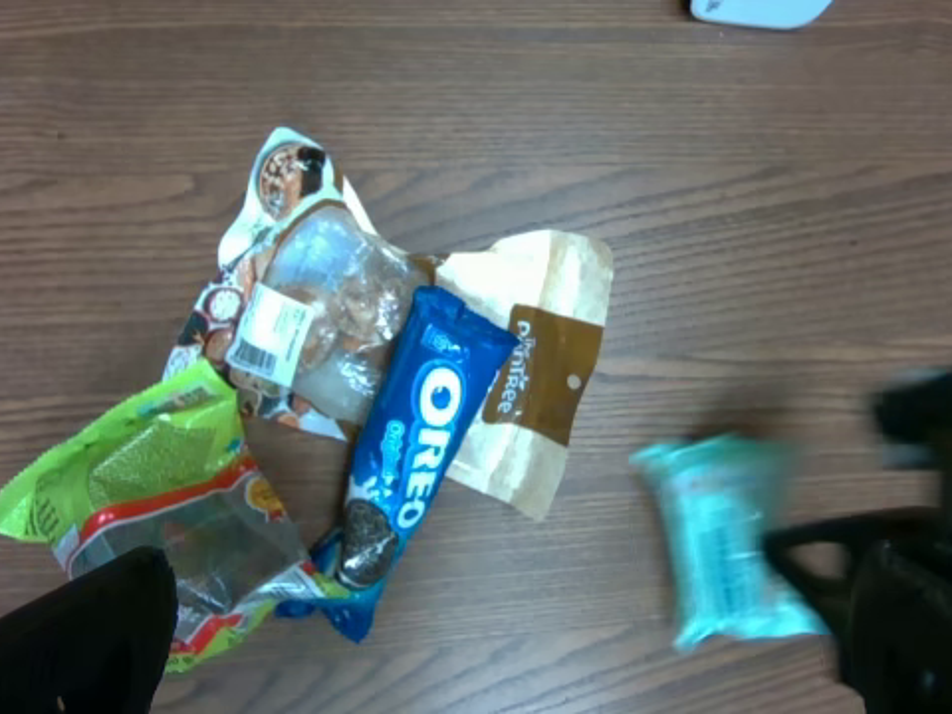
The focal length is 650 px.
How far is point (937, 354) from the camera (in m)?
0.437
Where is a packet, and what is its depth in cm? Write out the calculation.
Location: (714, 476)
Endpoints: (707, 441), (743, 636)
Size in the image = √((743 - 707)² + (636 - 441)²) = 198 px
Real size ≈ 11.3 cm
Depth = focal length · real size / size in the image = 650 · 11.3 / 198 = 37.1 cm
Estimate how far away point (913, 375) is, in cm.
43.3
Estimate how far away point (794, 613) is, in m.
0.358
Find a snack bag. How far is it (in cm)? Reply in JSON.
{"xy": [151, 482], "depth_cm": 31.1}
